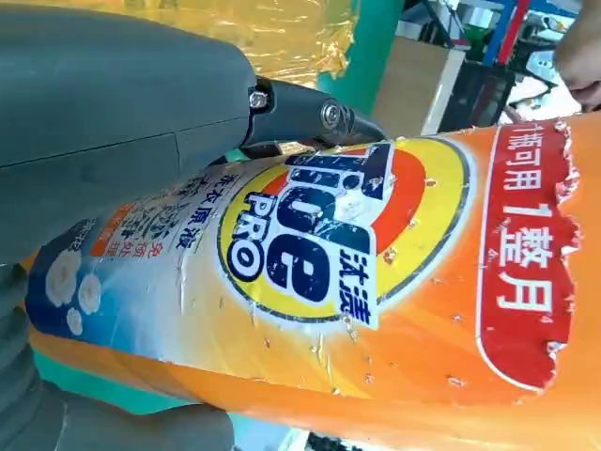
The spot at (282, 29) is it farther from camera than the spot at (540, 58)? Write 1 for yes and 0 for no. 0
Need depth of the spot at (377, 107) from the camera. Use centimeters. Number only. 86.0
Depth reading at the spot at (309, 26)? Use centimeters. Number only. 51.4
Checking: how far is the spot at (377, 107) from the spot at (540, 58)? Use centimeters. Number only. 346.3
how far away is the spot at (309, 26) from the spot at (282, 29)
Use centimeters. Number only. 6.2
